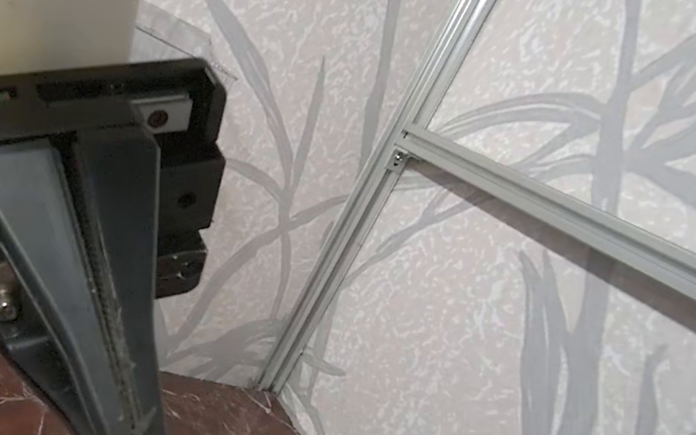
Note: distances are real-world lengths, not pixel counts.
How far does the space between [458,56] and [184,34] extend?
14.04 inches

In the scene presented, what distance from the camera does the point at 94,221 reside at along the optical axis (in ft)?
0.41

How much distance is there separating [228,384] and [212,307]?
0.354ft

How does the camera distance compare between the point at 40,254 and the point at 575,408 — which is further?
the point at 575,408

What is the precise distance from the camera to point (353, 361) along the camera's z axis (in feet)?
2.81

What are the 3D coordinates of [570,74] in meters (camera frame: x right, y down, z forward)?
(0.213, -0.134, 0.764)

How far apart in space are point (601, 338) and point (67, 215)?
615 millimetres

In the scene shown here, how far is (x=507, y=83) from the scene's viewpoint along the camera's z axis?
0.81 m

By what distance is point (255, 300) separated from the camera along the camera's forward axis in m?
0.89

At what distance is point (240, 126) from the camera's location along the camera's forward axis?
30.61 inches

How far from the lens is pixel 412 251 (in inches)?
33.06

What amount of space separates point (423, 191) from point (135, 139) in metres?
0.73

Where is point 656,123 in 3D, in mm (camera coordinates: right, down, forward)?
(261, -74, 690)

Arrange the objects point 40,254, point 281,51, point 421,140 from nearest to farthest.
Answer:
point 40,254 < point 281,51 < point 421,140

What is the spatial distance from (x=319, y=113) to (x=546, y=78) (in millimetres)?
245

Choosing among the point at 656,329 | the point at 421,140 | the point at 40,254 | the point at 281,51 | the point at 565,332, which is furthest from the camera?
the point at 421,140

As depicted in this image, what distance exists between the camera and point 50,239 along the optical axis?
0.12 metres

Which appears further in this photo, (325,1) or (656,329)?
(325,1)

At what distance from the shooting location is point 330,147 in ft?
2.82

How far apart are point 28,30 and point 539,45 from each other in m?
0.73

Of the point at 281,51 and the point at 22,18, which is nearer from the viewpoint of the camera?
the point at 22,18

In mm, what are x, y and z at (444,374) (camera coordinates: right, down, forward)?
(103, 173, 754)

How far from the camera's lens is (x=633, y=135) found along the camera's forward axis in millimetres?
699
